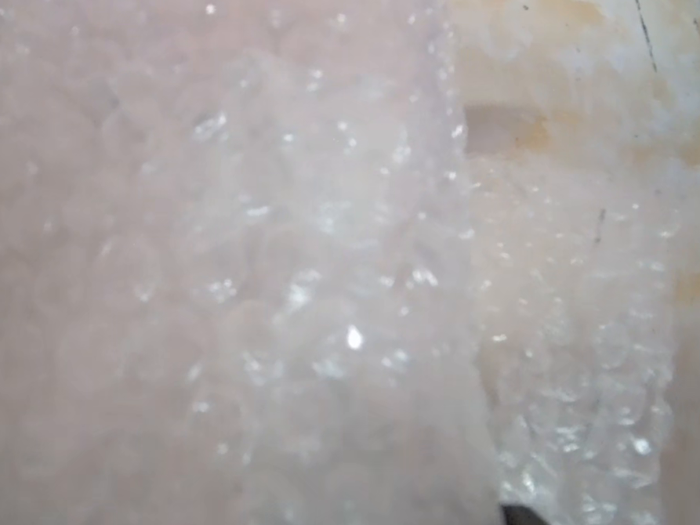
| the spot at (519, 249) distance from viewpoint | 18.8 centimetres |
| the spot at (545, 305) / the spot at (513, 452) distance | 4.6 centimetres |
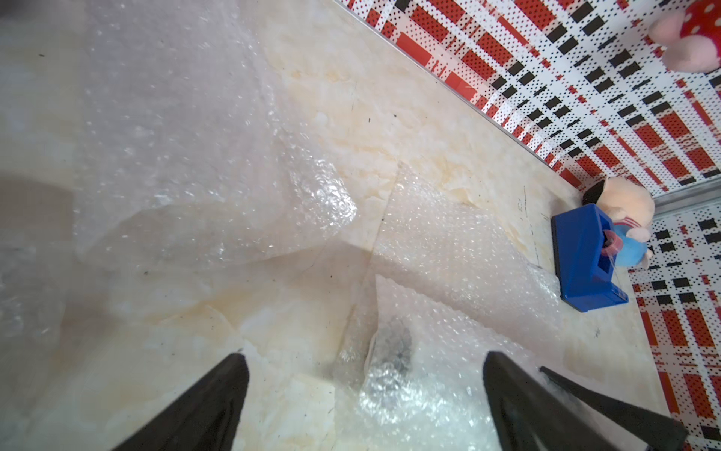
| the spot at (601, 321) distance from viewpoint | 43.4 centimetres |
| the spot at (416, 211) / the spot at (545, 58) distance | 37.3 centimetres |
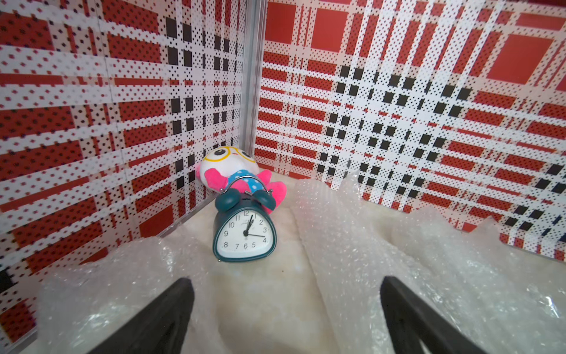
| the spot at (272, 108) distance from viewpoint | 54.0 centimetres |
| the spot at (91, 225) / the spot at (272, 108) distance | 42.5 centimetres |
